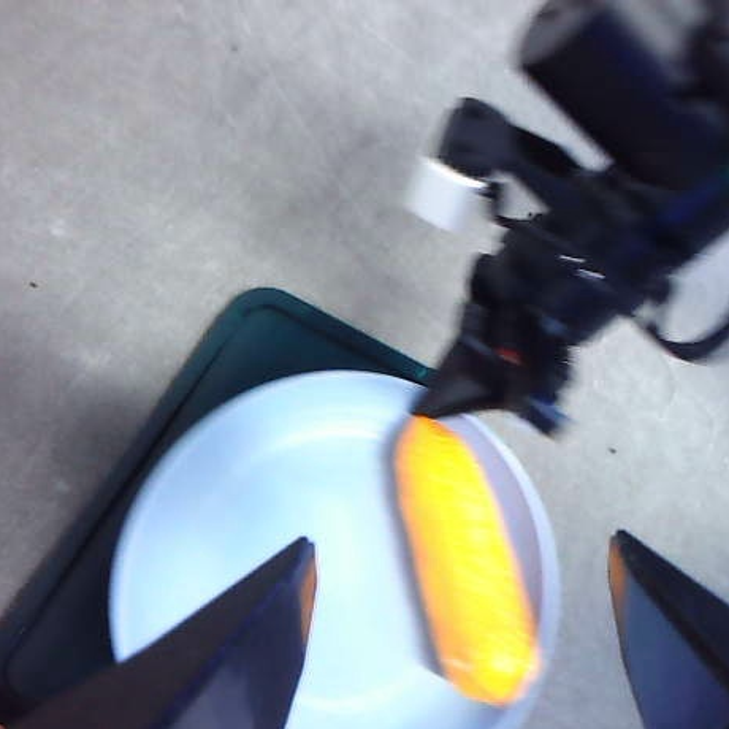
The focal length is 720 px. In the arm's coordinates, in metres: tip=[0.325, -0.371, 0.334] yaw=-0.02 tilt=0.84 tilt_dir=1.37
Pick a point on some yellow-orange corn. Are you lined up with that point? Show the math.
Yellow-orange corn: pixel (476, 601)
Where the gripper would land, going straight down: (365, 681)
Offset right in the image ≈ 0.049 m
Offset up in the image ≈ 0.033 m
Image right, in the arm's axes = (cos(yaw), sin(yaw)) = (cos(-0.02), sin(-0.02)) = (1.000, -0.020)
Image up, in the arm's axes = (-sin(yaw), cos(yaw)) = (0.020, 1.000)
Move = offset right × image right + offset up × image up = 0.049 × (1.000, -0.020) + 0.033 × (0.020, 1.000) = (0.050, 0.032) m
Goal = tip + move = (0.325, -0.371) + (0.050, 0.032) = (0.375, -0.339) m
Length of the move = √(0.050² + 0.032²) = 0.059 m
Lined up (within 0.02 m)? 0.059 ≥ 0.02, so no
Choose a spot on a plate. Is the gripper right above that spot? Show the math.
Plate: pixel (286, 463)
Where the gripper would land, going straight down: (365, 681)
Offset right in the image ≈ -0.050 m
Offset up in the image ≈ 0.109 m
Image right, in the arm's axes = (cos(yaw), sin(yaw)) = (cos(-0.02), sin(-0.02)) = (1.000, -0.020)
Image up, in the arm's axes = (-sin(yaw), cos(yaw)) = (0.020, 1.000)
Move = offset right × image right + offset up × image up = -0.050 × (1.000, -0.020) + 0.109 × (0.020, 1.000) = (-0.048, 0.110) m
Goal = tip + move = (0.325, -0.371) + (-0.048, 0.110) = (0.277, -0.261) m
Length of the move = √((-0.048)² + 0.110²) = 0.120 m
Lined up (within 0.02 m)? 0.120 ≥ 0.02, so no
